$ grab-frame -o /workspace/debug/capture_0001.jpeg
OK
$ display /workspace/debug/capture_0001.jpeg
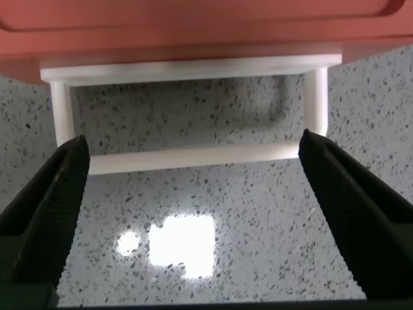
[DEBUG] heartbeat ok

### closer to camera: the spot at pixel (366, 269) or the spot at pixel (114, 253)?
spot at pixel (366, 269)

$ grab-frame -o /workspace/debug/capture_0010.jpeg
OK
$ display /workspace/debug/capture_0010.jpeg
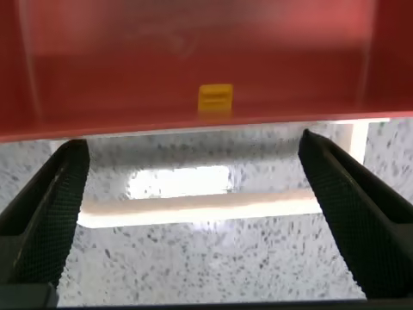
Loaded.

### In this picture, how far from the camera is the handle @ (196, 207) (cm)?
18.2

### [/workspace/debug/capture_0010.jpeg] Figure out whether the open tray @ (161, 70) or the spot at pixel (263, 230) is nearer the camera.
open tray @ (161, 70)

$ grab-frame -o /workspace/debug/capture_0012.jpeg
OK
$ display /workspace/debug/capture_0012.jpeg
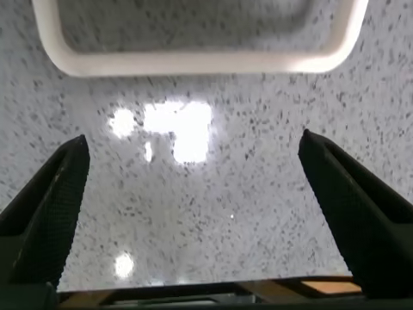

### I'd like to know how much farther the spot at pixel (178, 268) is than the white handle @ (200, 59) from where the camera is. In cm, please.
12.4

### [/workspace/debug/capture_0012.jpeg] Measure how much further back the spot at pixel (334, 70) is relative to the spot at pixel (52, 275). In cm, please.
11.7

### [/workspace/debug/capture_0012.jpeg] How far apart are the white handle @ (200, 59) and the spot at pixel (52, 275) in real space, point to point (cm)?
10.5

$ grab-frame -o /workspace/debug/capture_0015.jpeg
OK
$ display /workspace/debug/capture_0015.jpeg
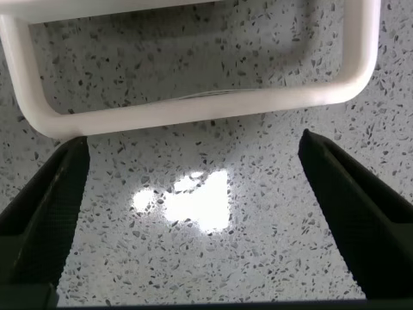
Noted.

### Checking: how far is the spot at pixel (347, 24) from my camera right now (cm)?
12.9

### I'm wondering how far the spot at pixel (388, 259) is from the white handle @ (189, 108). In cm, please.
8.0

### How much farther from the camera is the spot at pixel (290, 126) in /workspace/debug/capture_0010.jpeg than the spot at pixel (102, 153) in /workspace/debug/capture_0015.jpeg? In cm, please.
2.9

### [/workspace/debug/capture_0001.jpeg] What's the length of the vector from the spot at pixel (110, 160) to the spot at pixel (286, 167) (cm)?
12.8

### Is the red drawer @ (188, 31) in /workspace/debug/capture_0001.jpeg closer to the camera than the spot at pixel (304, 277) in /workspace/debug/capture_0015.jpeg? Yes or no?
yes

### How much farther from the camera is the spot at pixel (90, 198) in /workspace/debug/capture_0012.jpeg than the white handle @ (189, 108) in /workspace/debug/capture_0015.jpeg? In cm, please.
8.8

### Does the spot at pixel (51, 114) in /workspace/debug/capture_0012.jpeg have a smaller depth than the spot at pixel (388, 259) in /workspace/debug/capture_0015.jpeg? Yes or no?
no

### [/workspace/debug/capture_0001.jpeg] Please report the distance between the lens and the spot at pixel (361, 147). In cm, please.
22.1

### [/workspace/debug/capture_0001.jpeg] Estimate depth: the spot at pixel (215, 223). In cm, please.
20.3

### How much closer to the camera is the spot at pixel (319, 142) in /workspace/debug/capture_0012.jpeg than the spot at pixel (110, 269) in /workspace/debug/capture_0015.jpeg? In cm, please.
6.5

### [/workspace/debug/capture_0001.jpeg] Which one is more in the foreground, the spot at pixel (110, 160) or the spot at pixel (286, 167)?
spot at pixel (110, 160)

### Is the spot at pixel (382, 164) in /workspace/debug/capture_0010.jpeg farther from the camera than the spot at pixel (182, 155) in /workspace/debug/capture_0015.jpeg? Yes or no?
yes

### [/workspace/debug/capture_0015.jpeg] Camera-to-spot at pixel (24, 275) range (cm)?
6.2

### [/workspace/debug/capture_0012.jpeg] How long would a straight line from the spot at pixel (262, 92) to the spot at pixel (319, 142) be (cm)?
9.0

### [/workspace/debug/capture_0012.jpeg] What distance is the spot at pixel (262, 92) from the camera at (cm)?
19.1

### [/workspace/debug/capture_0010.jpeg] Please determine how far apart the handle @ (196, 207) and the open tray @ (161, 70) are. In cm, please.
8.8

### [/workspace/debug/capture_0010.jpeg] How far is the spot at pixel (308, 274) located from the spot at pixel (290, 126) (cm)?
11.6

